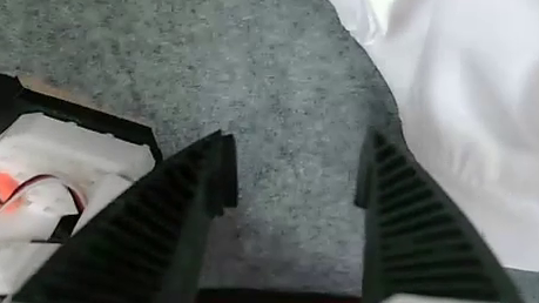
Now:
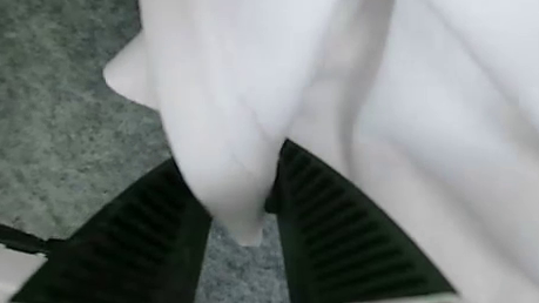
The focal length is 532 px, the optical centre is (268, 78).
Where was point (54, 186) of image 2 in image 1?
[144, 59]
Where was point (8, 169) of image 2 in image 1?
[107, 39]
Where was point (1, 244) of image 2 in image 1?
[73, 122]
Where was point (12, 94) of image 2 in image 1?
out of view
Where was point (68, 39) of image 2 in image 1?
out of view
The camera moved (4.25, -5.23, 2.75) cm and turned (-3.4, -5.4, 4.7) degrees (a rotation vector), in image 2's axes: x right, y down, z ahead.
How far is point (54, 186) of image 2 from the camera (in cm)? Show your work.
In image 1: (144, 59)
Lens distortion: small
With the camera's turn undone = (144, 59) rotated by (3.4, 5.4, -4.7) degrees = (193, 36)
Shift in y = 36 - 186 = -150 px
Pixels from centre = 36 - 78 = -42 px
Depth = (focal length * move down - pixels from centre * move ahead) / shift = (532 * (-5.23) - (-42) * 2.75) / (-150) = (-2782.36 - (-115.5)) / (-150) = -2666.86 / (-150) = 17.8 cm
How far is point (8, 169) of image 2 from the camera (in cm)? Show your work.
In image 1: (107, 39)
Lens distortion: small
With the camera's turn undone = (107, 39) rotated by (3.4, 5.4, -4.7) degrees = (156, 19)
Shift in y = 19 - 169 = -150 px
Pixels from centre = 19 - 78 = -59 px
Depth = (focal length * move down - pixels from centre * move ahead) / shift = (532 * (-5.23) - (-59) * 2.75) / (-150) = (-2782.36 - (-162.25)) / (-150) = -2620.11 / (-150) = 17.5 cm
